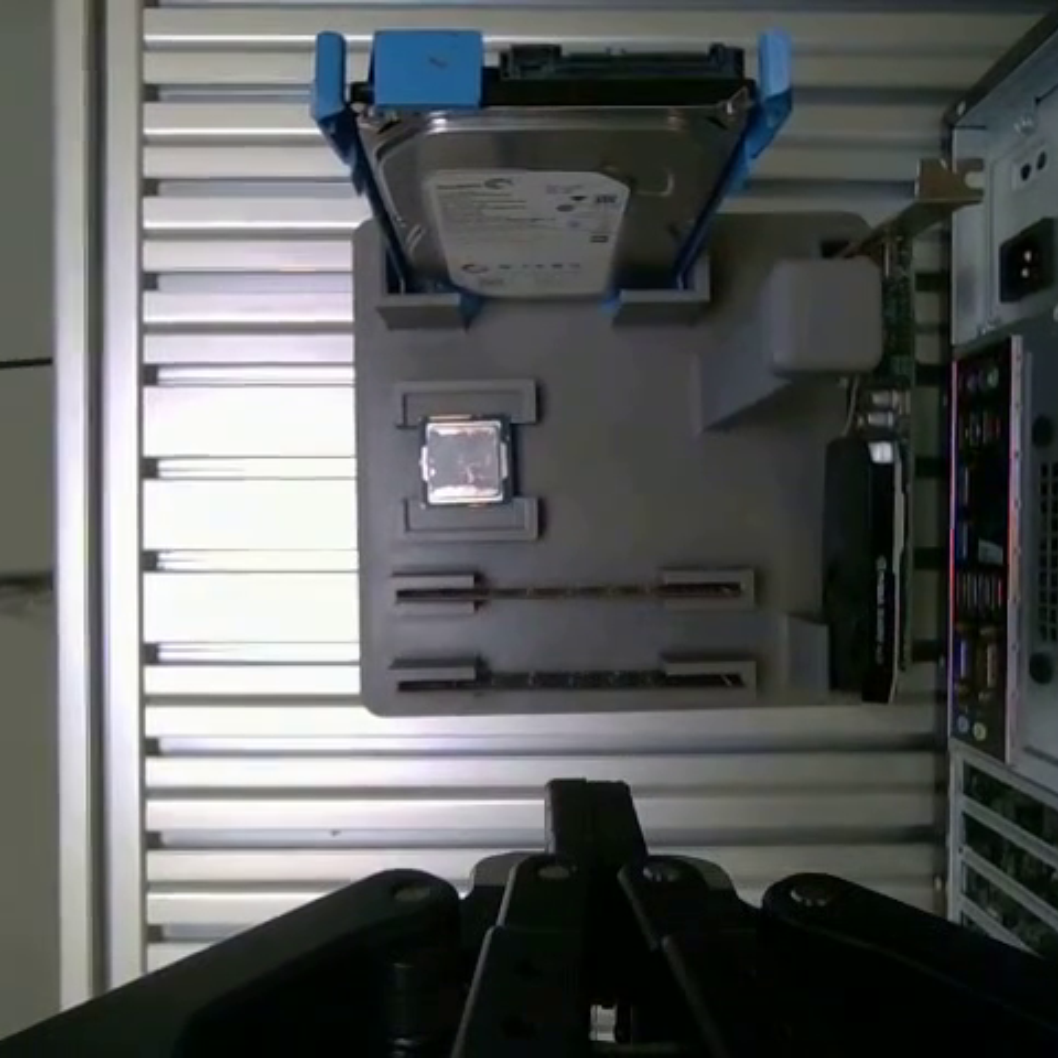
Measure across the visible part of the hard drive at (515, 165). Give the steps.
Real size ≈ 11.0 cm
Edge pixels: (348, 164), (750, 167)
Apparent size = √((750 − 348)² + (167 − 164)²) = 402 px
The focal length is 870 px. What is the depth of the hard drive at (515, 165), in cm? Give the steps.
Depth = focal length × real size ÷ apparent size = 870 × 11.0 ÷ 402 = 23.8 cm
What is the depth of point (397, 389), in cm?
34.9
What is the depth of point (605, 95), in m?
0.213
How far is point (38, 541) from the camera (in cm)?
114.7
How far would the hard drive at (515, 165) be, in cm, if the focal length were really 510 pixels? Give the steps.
Depth = focal length × real size ÷ apparent size = 510 × 11.0 ÷ 402 = 14.0 cm
